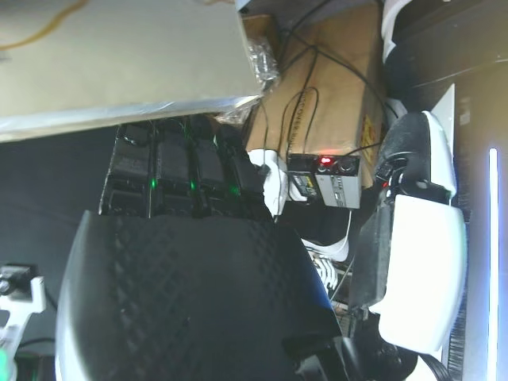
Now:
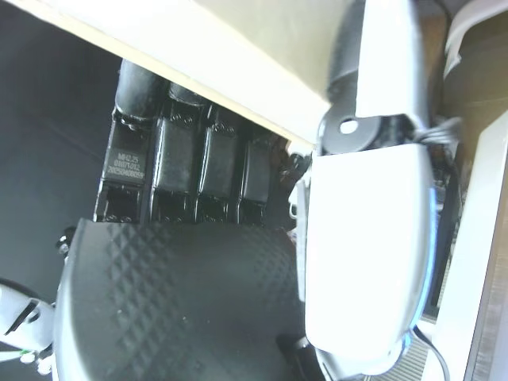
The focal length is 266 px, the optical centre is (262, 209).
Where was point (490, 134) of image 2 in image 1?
[437, 115]
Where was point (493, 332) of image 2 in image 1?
[461, 316]
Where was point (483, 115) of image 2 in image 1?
[428, 97]
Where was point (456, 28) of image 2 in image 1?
[389, 14]
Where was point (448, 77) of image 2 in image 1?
[388, 64]
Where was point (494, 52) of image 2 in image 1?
[426, 35]
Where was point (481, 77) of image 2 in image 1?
[418, 60]
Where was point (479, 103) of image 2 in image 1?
[421, 86]
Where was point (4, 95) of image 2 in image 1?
out of view
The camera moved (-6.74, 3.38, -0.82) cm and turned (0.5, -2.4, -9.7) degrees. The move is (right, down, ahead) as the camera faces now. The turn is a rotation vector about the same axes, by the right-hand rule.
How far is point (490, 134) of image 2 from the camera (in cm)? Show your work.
Match in image 1: (437, 115)
Lens distortion: too large to triangulate
Estimated depth ≈ 59.8 cm
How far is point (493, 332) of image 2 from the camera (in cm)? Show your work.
Match in image 1: (461, 316)
Lens distortion: too large to triangulate
Estimated depth ≈ 41.8 cm
